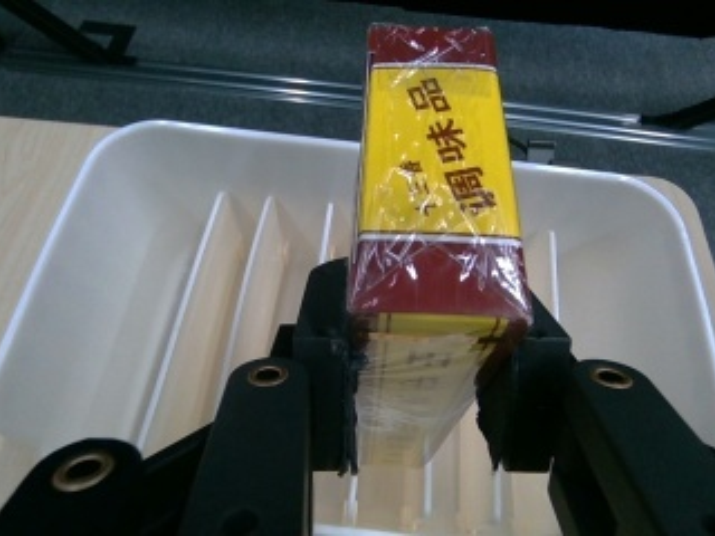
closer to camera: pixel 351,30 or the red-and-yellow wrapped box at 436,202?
the red-and-yellow wrapped box at 436,202
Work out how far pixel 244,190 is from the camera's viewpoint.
approx. 22.4 cm
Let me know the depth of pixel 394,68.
approx. 9.1 cm
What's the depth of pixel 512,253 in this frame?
approx. 7.5 cm
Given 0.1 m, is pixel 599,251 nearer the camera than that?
no
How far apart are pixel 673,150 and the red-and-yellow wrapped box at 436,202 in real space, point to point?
approx. 138.2 cm
